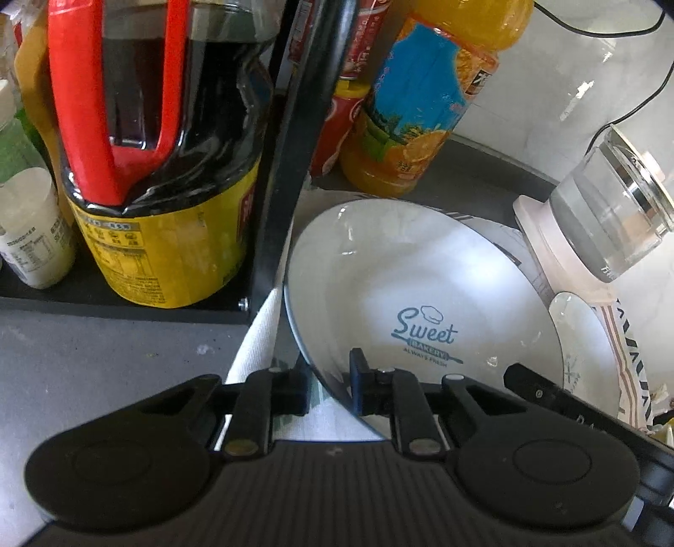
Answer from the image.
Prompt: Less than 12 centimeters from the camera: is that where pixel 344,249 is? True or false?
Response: False

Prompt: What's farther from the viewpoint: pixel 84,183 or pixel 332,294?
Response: Pixel 332,294

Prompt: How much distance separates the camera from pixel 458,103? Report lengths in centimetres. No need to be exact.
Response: Roughly 19 centimeters

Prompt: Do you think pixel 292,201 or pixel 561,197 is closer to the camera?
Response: Pixel 292,201

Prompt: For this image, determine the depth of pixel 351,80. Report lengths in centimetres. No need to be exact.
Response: Roughly 20 centimeters

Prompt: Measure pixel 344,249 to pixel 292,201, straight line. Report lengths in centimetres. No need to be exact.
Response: Roughly 11 centimeters

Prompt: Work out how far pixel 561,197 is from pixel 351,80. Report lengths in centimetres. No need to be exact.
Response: Roughly 29 centimeters

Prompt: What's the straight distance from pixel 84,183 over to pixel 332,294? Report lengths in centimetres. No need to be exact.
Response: Roughly 15 centimeters

